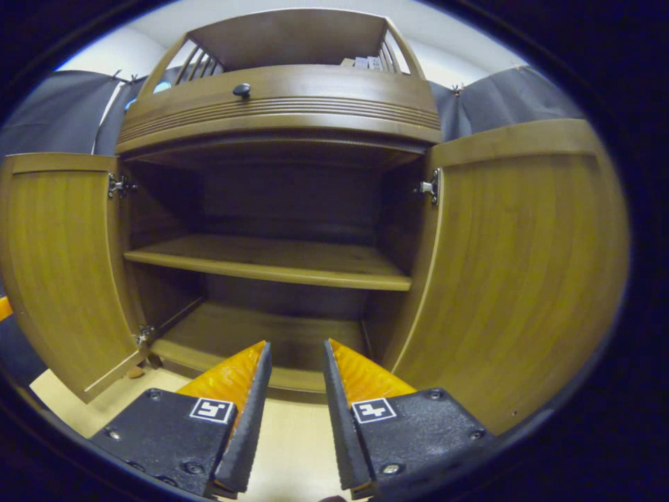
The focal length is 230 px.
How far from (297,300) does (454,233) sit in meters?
0.531

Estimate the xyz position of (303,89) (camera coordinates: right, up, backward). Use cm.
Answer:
(-2.9, 26.1, -23.7)

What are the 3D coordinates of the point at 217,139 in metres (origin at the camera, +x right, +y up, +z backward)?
(-0.162, 0.190, -0.256)

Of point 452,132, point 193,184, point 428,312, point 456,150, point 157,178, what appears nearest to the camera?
point 456,150

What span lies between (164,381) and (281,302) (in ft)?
1.493

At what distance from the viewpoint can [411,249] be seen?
344 mm

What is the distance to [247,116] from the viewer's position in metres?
0.240

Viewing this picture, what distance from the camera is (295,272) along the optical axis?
30.6 cm

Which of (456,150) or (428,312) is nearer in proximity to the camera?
(456,150)

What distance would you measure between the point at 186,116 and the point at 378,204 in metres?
0.475

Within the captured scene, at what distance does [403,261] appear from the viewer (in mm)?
375

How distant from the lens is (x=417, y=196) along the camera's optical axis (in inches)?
13.07

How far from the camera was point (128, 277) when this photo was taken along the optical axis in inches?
11.88

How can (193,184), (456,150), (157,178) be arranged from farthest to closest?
(193,184) → (157,178) → (456,150)

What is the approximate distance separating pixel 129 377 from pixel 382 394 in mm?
683

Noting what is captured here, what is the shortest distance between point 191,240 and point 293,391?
50.1 centimetres

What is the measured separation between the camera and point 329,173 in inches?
20.76

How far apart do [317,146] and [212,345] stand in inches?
21.66

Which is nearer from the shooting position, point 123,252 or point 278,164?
point 123,252

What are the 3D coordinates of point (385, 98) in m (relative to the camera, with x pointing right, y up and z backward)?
(0.086, 0.244, -0.243)

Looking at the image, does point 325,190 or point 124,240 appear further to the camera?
point 325,190

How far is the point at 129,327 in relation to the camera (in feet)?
0.977

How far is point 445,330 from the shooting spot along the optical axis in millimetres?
232
